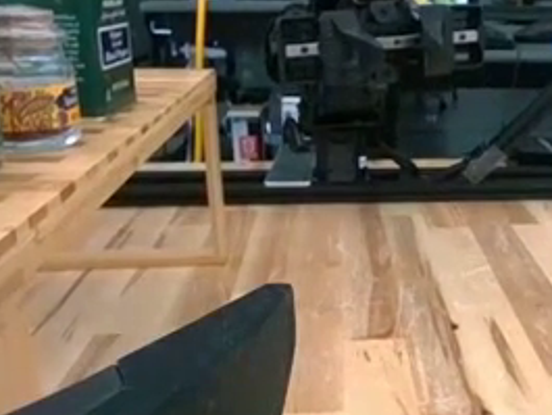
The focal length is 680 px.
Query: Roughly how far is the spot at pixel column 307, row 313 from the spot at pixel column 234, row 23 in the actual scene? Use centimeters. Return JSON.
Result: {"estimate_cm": 75.9}
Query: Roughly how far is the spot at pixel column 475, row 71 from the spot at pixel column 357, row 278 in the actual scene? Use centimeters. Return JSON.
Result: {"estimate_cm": 21.6}
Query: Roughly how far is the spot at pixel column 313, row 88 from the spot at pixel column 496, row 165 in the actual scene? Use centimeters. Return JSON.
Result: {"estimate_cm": 24.8}
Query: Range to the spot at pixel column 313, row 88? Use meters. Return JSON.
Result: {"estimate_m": 0.625}
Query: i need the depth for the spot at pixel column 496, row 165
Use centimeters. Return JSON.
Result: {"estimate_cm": 73.6}
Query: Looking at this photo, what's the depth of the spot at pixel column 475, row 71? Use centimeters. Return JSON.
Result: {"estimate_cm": 59.4}
